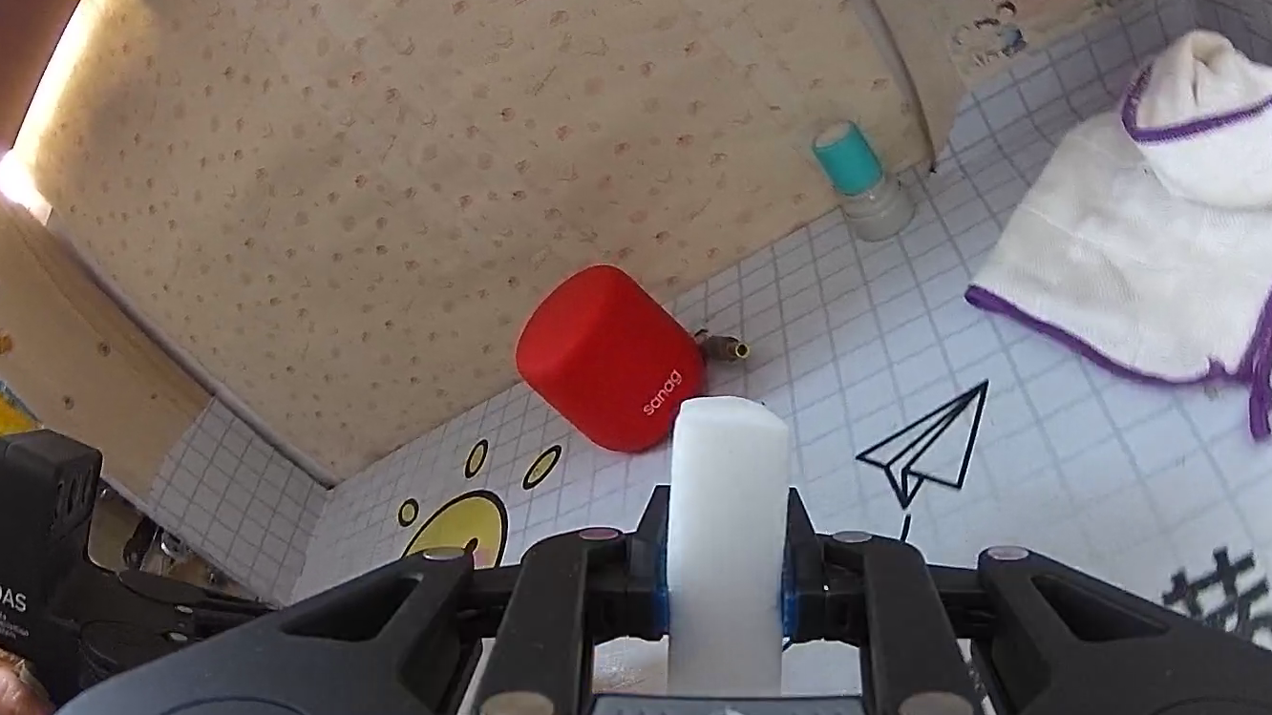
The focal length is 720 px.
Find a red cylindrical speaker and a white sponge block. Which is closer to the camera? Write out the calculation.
Red cylindrical speaker: pixel (598, 350), depth ≈ 33.9 cm
White sponge block: pixel (731, 453), depth ≈ 10.0 cm
Comparison: 10.0 < 33.9
Closer: white sponge block
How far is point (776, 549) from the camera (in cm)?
9.8
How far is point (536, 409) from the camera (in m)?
0.478
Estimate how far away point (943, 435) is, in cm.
27.5
